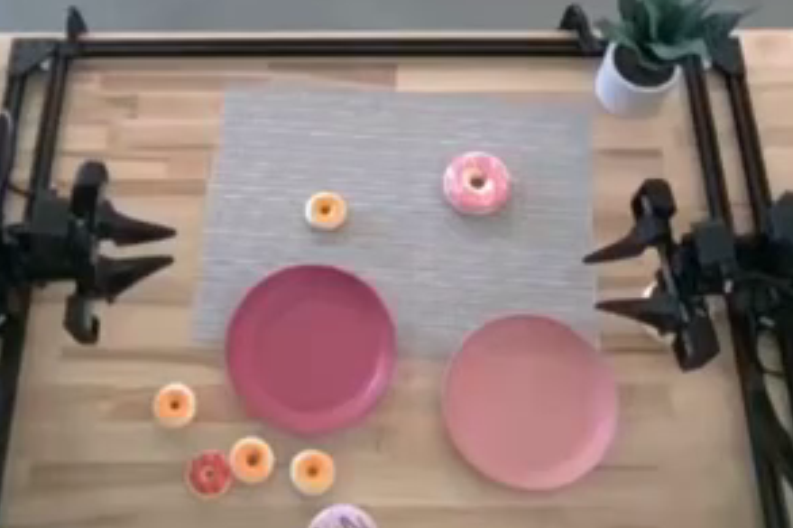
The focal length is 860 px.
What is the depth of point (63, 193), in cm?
84.2
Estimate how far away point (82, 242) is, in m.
0.901
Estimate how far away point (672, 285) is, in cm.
85.7
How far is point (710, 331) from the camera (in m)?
0.809
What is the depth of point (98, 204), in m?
0.912
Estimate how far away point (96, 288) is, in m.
0.854
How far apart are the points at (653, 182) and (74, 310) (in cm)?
58.7
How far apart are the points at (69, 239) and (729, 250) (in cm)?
61.4
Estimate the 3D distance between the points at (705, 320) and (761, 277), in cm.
8.6
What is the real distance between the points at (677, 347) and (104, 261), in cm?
57.7
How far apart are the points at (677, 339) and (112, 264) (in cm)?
57.0
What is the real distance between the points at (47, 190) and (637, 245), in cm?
58.3
